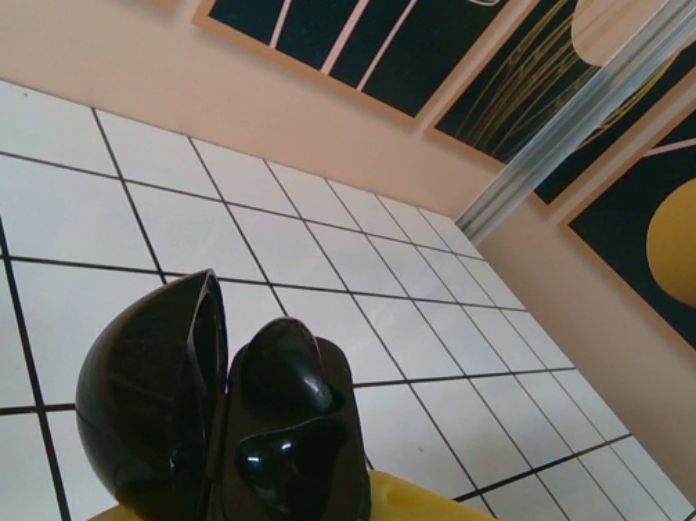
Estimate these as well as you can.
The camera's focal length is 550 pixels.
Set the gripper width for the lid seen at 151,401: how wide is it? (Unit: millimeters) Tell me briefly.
I'd say 19 mm.

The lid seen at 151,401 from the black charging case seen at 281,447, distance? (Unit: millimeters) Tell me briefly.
Straight line: 20 mm.

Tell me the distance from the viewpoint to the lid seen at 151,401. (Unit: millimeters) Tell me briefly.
The depth is 65 mm.

